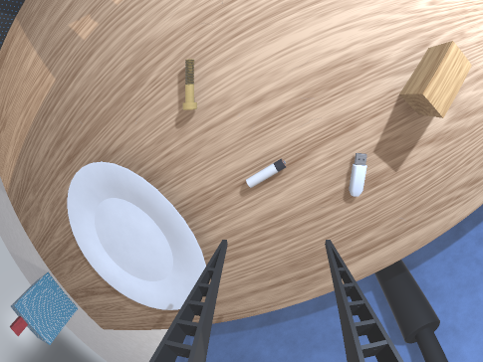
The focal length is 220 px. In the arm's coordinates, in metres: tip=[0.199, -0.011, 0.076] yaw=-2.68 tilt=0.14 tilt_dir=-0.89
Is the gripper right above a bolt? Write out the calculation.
Bolt: pixel (189, 86)
Going straight down, the gripper lands at: (279, 185)
Error right in the image ≈ -0.089 m
Error up in the image ≈ 0.107 m
Image right, in the arm's axes = (cos(yaw), sin(yaw)) = (cos(-2.68), sin(-2.68)) = (-0.895, -0.445)
Image up, in the arm's axes = (-sin(yaw), cos(yaw)) = (0.445, -0.895)
Move = error right × image right + error up × image up = -0.089 × (-0.895, -0.445) + 0.107 × (0.445, -0.895) = (0.127, -0.056) m
New position = tip + move = (0.199, -0.011) + (0.127, -0.056) = (0.326, -0.067) m
Distance to move = √(0.127² + (-0.056)²) = 0.139 m
Lined up (within 0.02 m)? 0.139 ≥ 0.02, so no
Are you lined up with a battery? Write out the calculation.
Battery: pixel (266, 173)
Going straight down, the gripper lands at: (279, 185)
Error right in the image ≈ -0.013 m
Error up in the image ≈ 0.017 m
Image right, in the arm's axes = (cos(yaw), sin(yaw)) = (cos(-2.68), sin(-2.68)) = (-0.895, -0.445)
Image up, in the arm's axes = (-sin(yaw), cos(yaw)) = (0.445, -0.895)
Move = error right × image right + error up × image up = -0.013 × (-0.895, -0.445) + 0.017 × (0.445, -0.895) = (0.019, -0.009) m
New position = tip + move = (0.199, -0.011) + (0.019, -0.009) = (0.218, -0.020) m
Distance to move = √(0.019² + (-0.009)²) = 0.021 m
Lined up (within 0.02 m)? 0.021 ≥ 0.02, so no
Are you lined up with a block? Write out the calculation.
Block: pixel (436, 80)
Going straight down, the gripper lands at: (279, 185)
Error right in the image ≈ 0.148 m
Error up in the image ≈ 0.120 m
Image right, in the arm's axes = (cos(yaw), sin(yaw)) = (cos(-2.68), sin(-2.68)) = (-0.895, -0.445)
Image up, in the arm's axes = (-sin(yaw), cos(yaw)) = (0.445, -0.895)
Move = error right × image right + error up × image up = 0.148 × (-0.895, -0.445) + 0.120 × (0.445, -0.895) = (-0.079, -0.173) m
New position = tip + move = (0.199, -0.011) + (-0.079, -0.173) = (0.120, -0.184) m
Distance to move = √((-0.079)² + (-0.173)²) = 0.190 m
Lined up (within 0.02 m)? 0.190 ≥ 0.02, so no
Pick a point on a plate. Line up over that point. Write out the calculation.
Plate: pixel (133, 236)
Going straight down, the gripper lands at: (279, 185)
Error right in the image ≈ -0.209 m
Error up in the image ≈ -0.085 m
Image right, in the arm's axes = (cos(yaw), sin(yaw)) = (cos(-2.68), sin(-2.68)) = (-0.895, -0.445)
Image up, in the arm's axes = (-sin(yaw), cos(yaw)) = (0.445, -0.895)
Move = error right × image right + error up × image up = -0.209 × (-0.895, -0.445) + (-0.085) × (0.445, -0.895) = (0.149, 0.169) m
New position = tip + move = (0.199, -0.011) + (0.149, 0.169) = (0.348, 0.158) m
Distance to move = √(0.149² + 0.169²) = 0.225 m
Lined up to begin with (within 0.02 m)? 0.225 ≥ 0.02, so no
